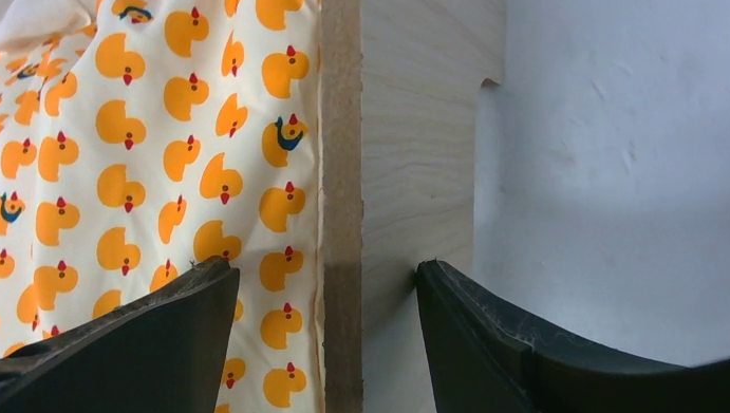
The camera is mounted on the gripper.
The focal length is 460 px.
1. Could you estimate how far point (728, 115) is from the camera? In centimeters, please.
20.0 centimeters
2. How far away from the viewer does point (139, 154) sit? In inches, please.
6.6 inches
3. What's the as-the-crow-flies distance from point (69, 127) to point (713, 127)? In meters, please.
0.263 meters
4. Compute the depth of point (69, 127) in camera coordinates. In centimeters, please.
16.7 centimeters
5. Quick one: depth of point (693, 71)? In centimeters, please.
20.5 centimeters
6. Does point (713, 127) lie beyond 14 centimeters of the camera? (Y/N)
Y
